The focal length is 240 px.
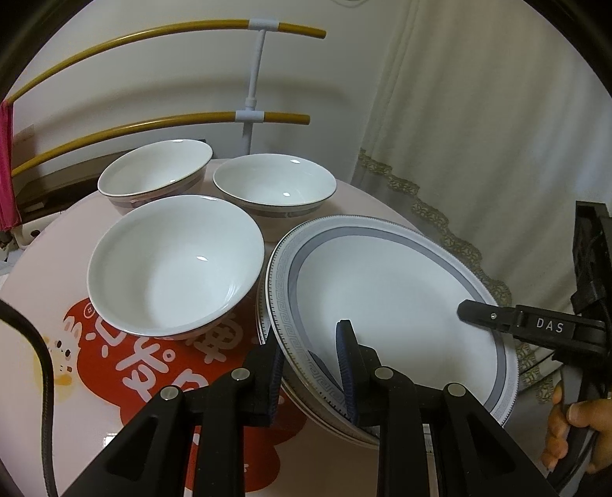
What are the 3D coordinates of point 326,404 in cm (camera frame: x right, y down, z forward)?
(0.8, 6.3, 8.4)

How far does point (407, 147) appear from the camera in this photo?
984 mm

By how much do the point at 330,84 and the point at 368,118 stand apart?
13.29 inches

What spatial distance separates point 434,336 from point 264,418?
0.498 ft

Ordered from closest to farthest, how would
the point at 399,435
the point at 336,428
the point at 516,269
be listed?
the point at 399,435 → the point at 336,428 → the point at 516,269

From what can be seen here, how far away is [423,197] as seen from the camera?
948mm

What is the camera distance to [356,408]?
0.06 metres

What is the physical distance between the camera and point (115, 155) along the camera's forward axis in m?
0.93

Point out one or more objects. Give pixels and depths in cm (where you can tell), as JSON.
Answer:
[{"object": "white plate", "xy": [386, 289], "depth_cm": 18.0}, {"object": "round pink table", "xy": [93, 384]}, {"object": "lace-trimmed curtain", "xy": [483, 148]}]

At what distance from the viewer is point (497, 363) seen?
0.13 m

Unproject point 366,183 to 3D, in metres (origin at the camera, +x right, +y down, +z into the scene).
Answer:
(0.331, -0.356, 1.275)

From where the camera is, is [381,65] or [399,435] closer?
[399,435]

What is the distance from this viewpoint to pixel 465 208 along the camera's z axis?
750 millimetres

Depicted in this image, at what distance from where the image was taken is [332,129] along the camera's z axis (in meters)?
1.35

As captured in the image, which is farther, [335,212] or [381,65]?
[381,65]

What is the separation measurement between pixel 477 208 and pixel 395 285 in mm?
765

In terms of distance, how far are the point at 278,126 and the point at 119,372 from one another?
1.37 m

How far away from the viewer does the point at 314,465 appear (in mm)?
128
